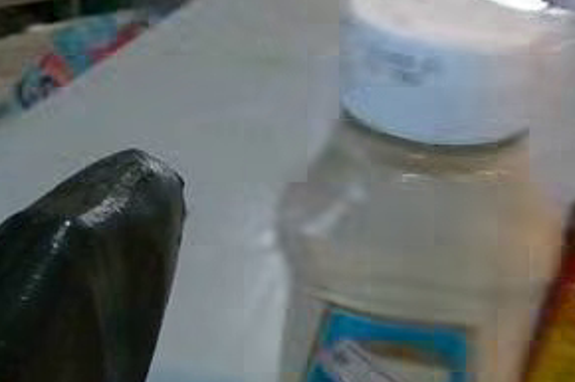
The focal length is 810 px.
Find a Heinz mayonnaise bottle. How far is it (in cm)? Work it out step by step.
Position in the image: (421, 234)
Edges: (291, 272), (542, 293)
Size in pixels = sqrt((542 - 291)**2 + (293 - 272)**2) = 252 px
Actual size ~ 5.6 cm
Distance from the camera = focal length * actual size / size in pixels = 810 * 5.6 / 252 = 18.0 cm
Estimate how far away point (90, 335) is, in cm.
7.3
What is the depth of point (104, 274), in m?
0.076
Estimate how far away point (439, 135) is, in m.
0.163
